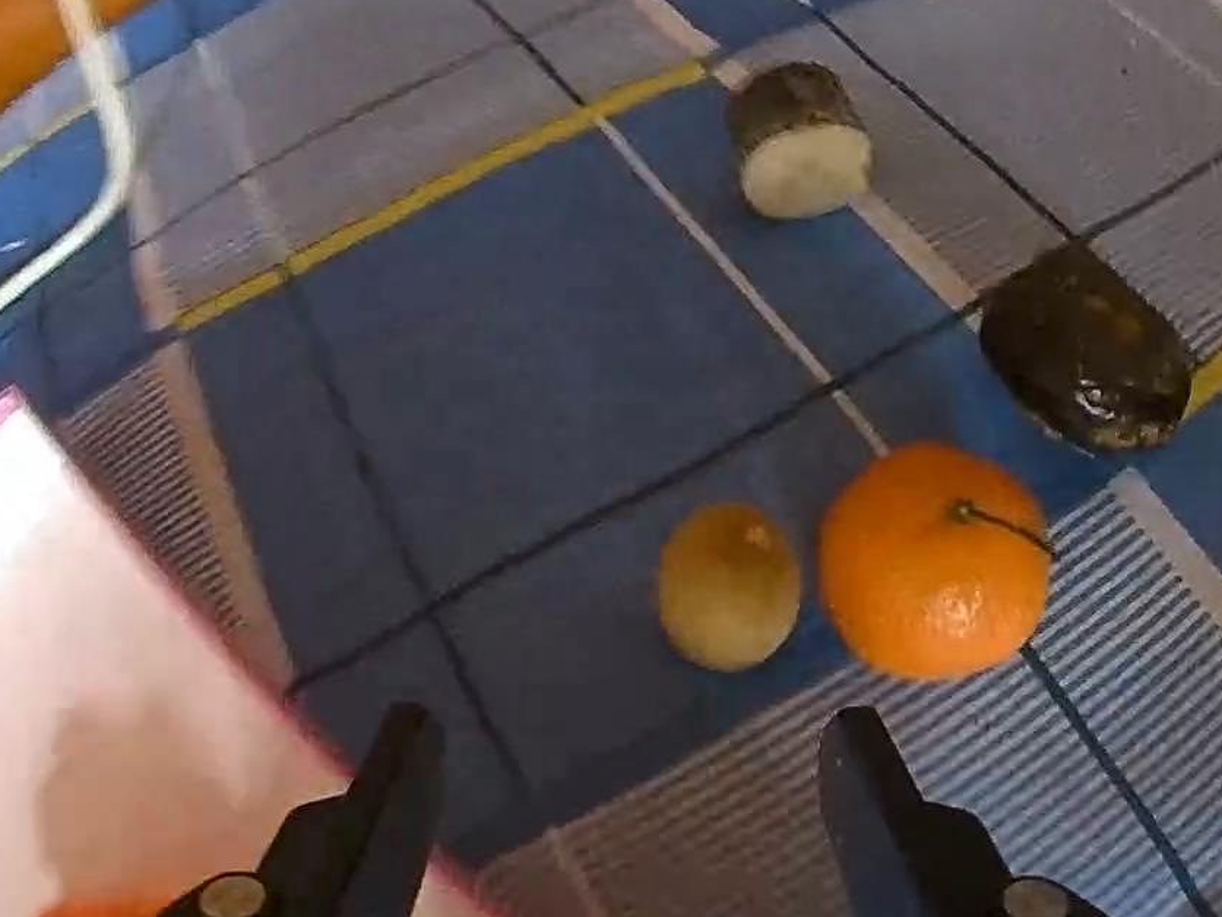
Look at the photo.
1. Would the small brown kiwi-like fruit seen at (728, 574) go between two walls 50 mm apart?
Yes.
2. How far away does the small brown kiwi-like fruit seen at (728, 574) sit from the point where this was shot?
About 15 cm.
